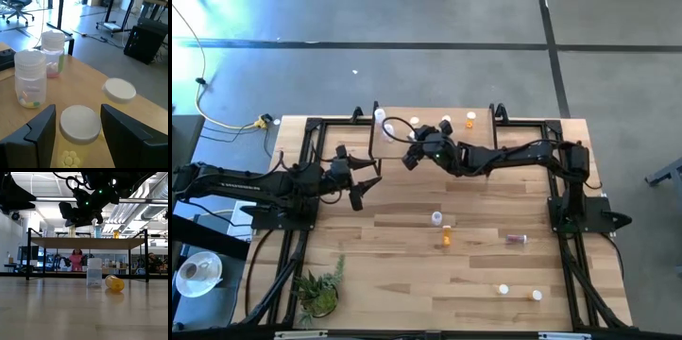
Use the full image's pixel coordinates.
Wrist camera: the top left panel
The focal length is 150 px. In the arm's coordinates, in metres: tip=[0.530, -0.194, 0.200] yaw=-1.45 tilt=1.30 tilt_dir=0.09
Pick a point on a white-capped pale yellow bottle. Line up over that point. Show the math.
White-capped pale yellow bottle: pixel (78, 125)
Going straight down, the gripper lands at: (81, 109)
Offset right in the picture ≈ -0.003 m
Offset up in the picture ≈ -0.018 m
Picture right, in the arm's axes = (cos(yaw), sin(yaw)) = (cos(-1.45), sin(-1.45)) = (0.121, -0.993)
Picture up, in the arm's axes = (-sin(yaw), cos(yaw)) = (0.993, 0.121)
Move = offset right × picture right + offset up × picture up = -0.003 × (0.121, -0.993) + (-0.018) × (0.993, 0.121) = (-0.018, 0.001) m
Goal = tip + move = (0.530, -0.194) + (-0.018, 0.001) = (0.512, -0.193) m
Distance to move = √((-0.018)² + 0.001²) = 0.018 m
Lined up already (within 0.02 m)? 0.018 < 0.02, so yes
